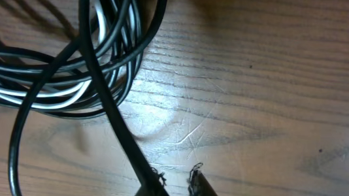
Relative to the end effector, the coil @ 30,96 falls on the left.
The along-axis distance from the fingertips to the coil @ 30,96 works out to 5 centimeters.
